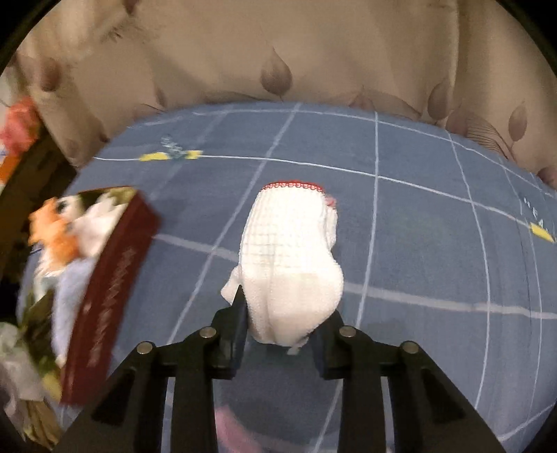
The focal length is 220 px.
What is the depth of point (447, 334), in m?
0.112
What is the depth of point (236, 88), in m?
0.319
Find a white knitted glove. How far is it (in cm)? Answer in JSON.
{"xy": [289, 274], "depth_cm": 9.2}
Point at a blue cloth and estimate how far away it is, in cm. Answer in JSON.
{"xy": [444, 271], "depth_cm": 13.9}
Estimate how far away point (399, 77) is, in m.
0.217
